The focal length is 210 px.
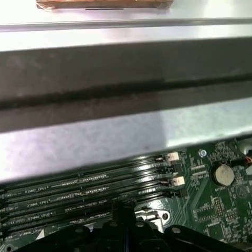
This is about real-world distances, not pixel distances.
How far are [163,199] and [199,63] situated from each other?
0.559ft

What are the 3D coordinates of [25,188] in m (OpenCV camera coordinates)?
(-0.080, 0.050, 0.158)

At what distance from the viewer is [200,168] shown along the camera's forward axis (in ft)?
0.674

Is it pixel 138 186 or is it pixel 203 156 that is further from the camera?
pixel 203 156

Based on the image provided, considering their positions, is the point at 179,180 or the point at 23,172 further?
the point at 179,180

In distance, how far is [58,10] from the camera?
0.717 feet

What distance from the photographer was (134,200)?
0.588 feet

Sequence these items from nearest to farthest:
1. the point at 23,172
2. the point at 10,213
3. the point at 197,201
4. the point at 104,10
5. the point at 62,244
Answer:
the point at 23,172
the point at 62,244
the point at 10,213
the point at 197,201
the point at 104,10

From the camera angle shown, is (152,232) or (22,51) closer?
(22,51)

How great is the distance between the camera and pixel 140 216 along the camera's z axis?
0.580 ft

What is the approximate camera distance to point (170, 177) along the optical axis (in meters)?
0.182

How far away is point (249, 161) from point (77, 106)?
208 mm

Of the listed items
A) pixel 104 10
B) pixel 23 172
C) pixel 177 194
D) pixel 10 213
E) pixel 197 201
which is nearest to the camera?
pixel 23 172

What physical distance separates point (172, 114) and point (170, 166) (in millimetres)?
155

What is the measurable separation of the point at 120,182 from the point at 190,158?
7.4cm

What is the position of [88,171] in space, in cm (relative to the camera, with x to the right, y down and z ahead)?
(-3.2, 3.9, 17.4)

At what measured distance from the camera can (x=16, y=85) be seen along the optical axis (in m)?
0.028

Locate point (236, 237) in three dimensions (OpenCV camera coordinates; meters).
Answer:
(0.104, 0.104, 0.200)

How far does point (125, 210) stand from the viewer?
0.125m

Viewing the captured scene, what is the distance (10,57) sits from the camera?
0.029 m

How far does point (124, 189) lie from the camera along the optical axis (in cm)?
17.9

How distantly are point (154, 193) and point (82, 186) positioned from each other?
6.3cm

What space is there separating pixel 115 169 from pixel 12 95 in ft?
0.519
